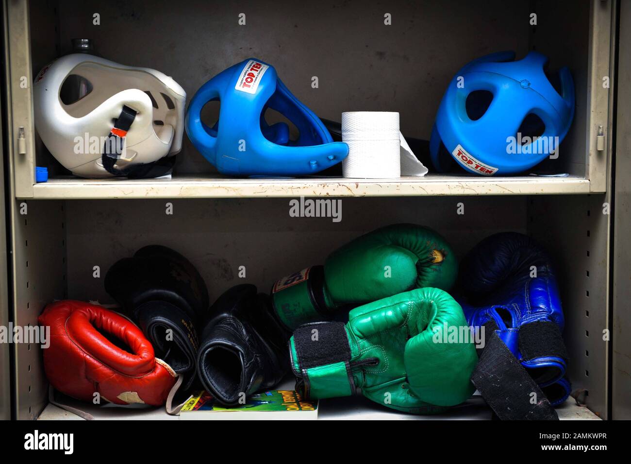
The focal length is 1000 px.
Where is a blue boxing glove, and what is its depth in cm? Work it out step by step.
Location: (515, 323)
Edge pixels: (500, 233), (530, 417)
Apparent span = √((530 − 500)² + (417 − 233)²) = 186 px
Physical span ≈ 26.4 cm
Depth = focal length × physical span / apparent span = 1000 × 26.4 / 186 = 141.9 cm
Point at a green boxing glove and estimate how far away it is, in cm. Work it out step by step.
Location: (366, 273)
Edge pixels: (273, 305), (448, 246)
Apparent span = √((448 − 273)² + (305 − 246)²) = 185 px
Physical span ≈ 27.1 cm
Depth = focal length × physical span / apparent span = 1000 × 27.1 / 185 = 146.5 cm
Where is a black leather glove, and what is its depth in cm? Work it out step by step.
Location: (163, 303)
Edge pixels: (138, 250), (195, 377)
Apparent span = √((195 − 138)² + (377 − 250)²) = 139 px
Physical span ≈ 21.0 cm
Depth = focal length × physical span / apparent span = 1000 × 21.0 / 139 = 151.1 cm
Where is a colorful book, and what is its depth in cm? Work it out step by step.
Location: (250, 408)
Edge pixels: (180, 411), (316, 406)
Apparent span = √((316 − 180)² + (411 − 406)²) = 136 px
Physical span ≈ 18.7 cm
Depth = focal length × physical span / apparent span = 1000 × 18.7 / 136 = 137.5 cm
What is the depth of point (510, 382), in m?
1.321
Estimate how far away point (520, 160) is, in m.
1.429
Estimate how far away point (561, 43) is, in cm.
146.4
